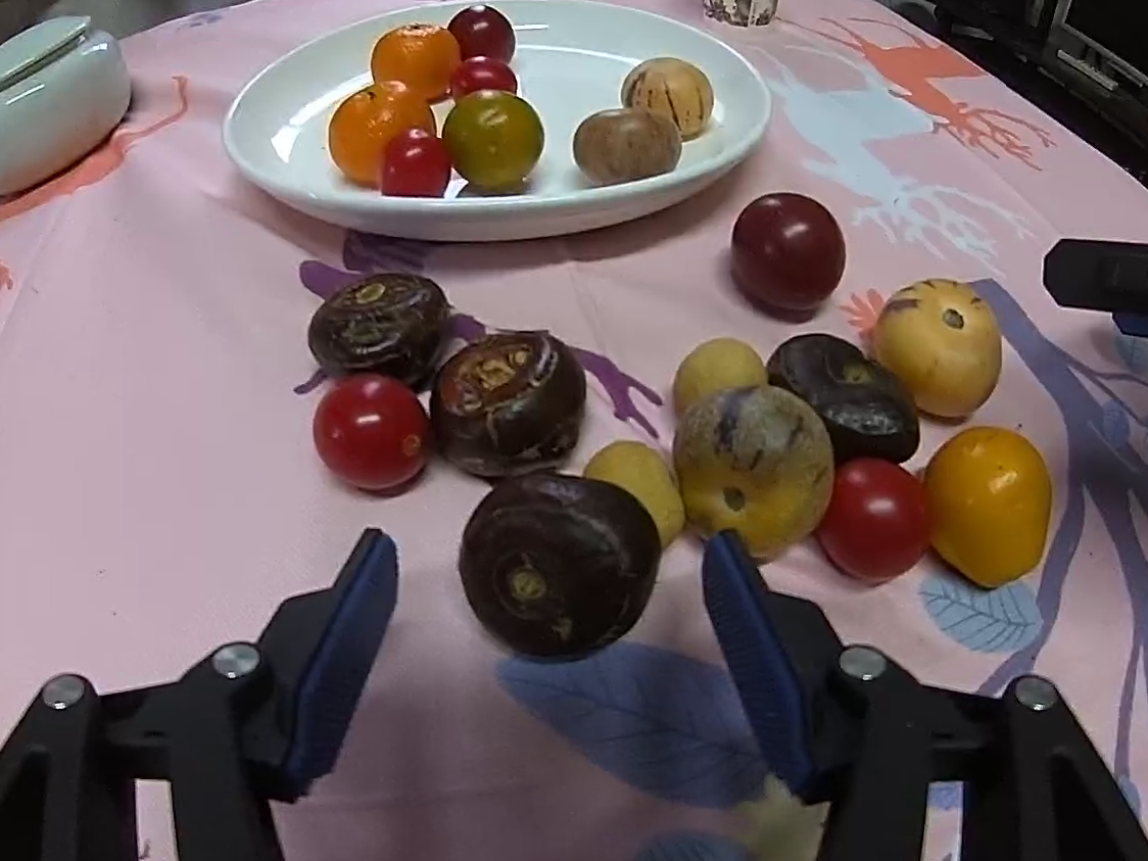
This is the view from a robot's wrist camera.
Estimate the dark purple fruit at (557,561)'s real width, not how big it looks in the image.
Approx. 4.0 centimeters.

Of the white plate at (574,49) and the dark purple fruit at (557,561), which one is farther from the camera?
The white plate.

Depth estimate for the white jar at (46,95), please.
Approx. 25.6 centimeters.

